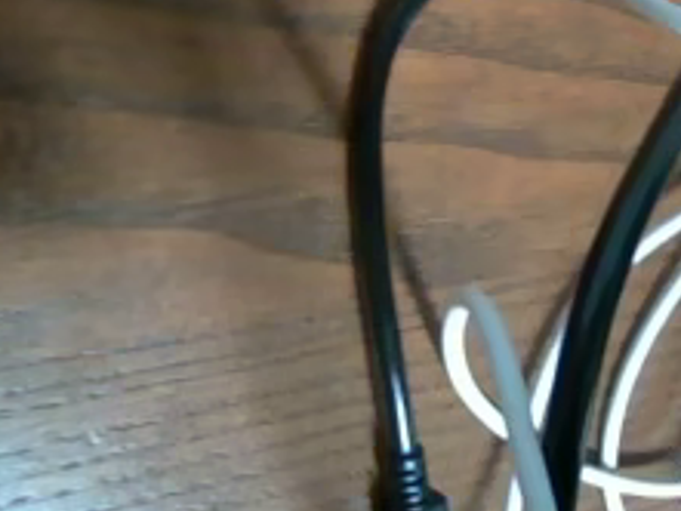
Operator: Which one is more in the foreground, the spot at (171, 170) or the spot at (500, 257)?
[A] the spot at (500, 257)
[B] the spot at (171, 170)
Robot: [B] the spot at (171, 170)
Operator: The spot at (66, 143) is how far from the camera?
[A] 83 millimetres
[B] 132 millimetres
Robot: [B] 132 millimetres
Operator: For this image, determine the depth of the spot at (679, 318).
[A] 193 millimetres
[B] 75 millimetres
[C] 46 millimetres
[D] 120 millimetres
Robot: [A] 193 millimetres
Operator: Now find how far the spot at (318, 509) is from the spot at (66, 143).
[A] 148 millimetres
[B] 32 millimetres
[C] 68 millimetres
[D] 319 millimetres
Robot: [C] 68 millimetres
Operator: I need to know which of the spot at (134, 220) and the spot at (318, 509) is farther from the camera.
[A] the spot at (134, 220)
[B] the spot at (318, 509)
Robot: [B] the spot at (318, 509)
